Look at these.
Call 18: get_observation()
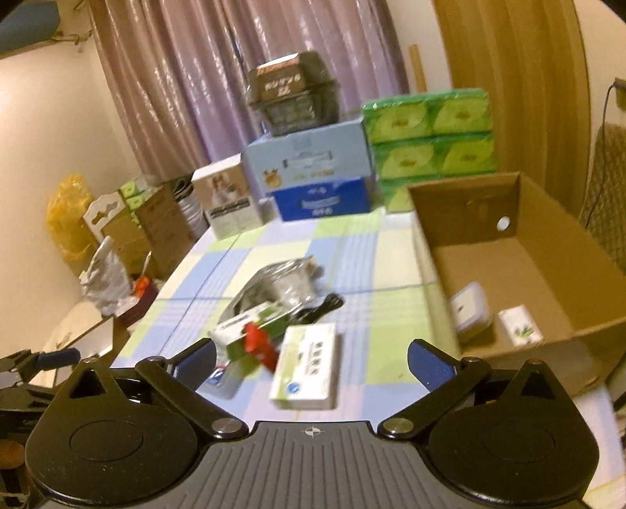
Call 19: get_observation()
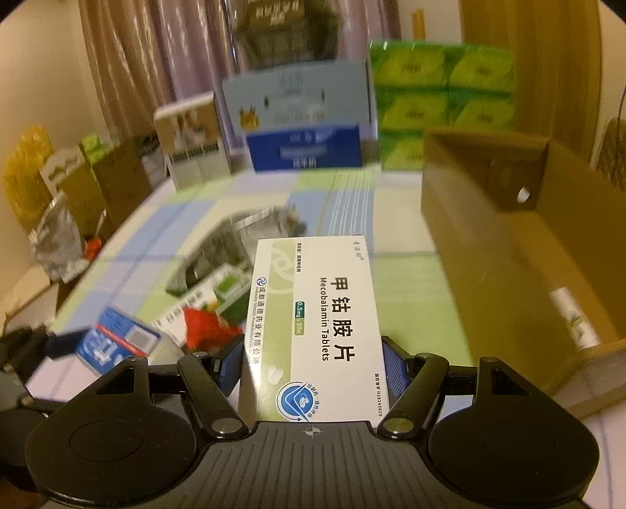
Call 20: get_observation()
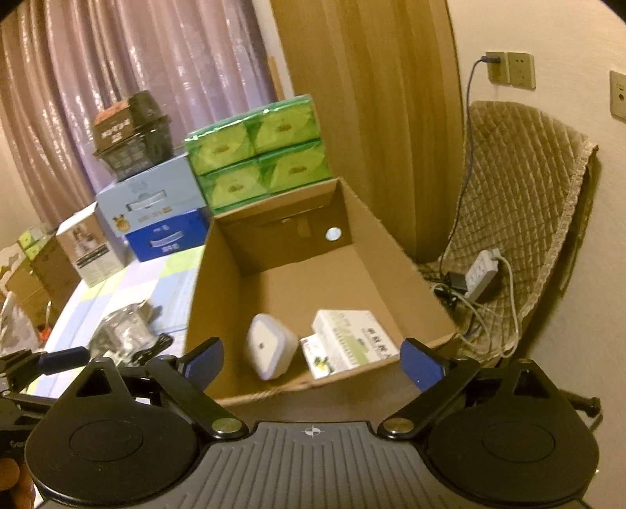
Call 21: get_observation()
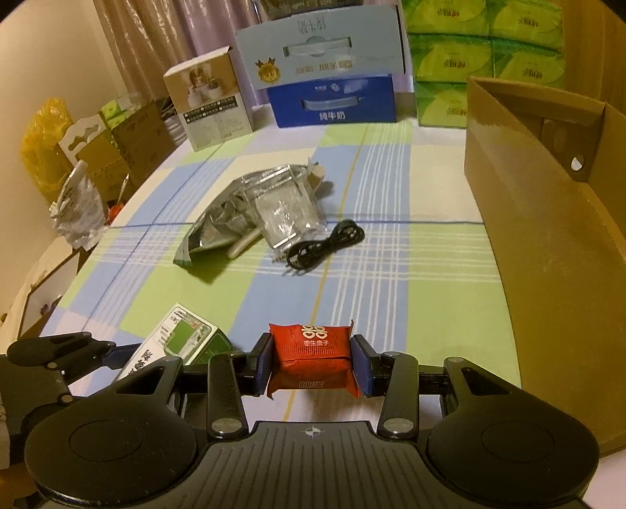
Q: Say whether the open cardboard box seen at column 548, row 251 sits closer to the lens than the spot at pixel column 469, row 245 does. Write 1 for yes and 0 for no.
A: 1
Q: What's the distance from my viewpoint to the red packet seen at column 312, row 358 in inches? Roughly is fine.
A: 5 inches
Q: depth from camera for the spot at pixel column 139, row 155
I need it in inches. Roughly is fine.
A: 41 inches
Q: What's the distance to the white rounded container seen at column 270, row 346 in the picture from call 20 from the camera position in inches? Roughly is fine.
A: 13 inches
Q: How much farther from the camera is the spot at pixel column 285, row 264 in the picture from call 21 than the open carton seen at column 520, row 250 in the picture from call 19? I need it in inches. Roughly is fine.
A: 6 inches
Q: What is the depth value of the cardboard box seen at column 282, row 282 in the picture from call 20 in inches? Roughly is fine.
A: 19 inches
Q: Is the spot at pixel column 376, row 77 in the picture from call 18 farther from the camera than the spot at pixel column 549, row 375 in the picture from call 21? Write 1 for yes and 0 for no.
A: 1
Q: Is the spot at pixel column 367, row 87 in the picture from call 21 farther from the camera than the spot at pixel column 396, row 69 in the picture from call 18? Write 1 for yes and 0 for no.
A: 0
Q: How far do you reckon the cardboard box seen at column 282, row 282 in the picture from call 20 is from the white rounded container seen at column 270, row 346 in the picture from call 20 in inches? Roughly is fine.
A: 7 inches
